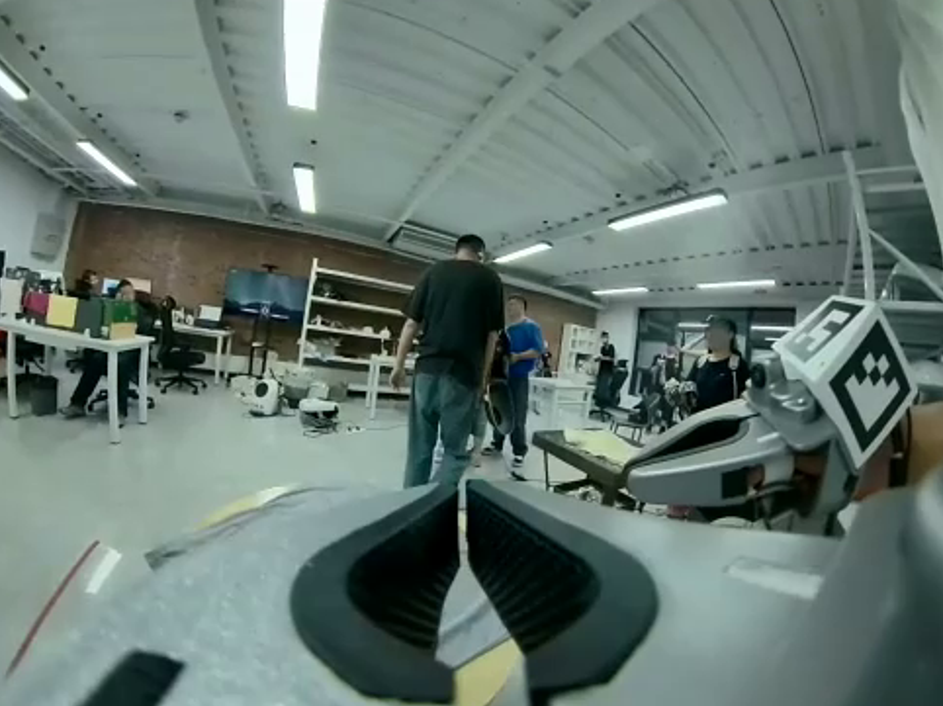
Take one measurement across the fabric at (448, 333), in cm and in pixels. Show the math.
Real span ≈ 62.8 cm
Edges: (437, 375), (468, 260)
Span in the image = √((468 - 437)² + (375 - 260)²) = 119 px
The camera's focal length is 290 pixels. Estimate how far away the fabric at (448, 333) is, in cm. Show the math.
Distance from the camera = focal length · real span / span in the image = 290 · 62.8 / 119 = 153.0 cm
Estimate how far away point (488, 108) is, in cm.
185.5
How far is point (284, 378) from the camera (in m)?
3.223
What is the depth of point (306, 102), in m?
1.453
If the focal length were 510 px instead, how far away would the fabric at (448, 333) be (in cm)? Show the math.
Distance from the camera = focal length · real span / span in the image = 510 · 62.8 / 119 = 269.1 cm
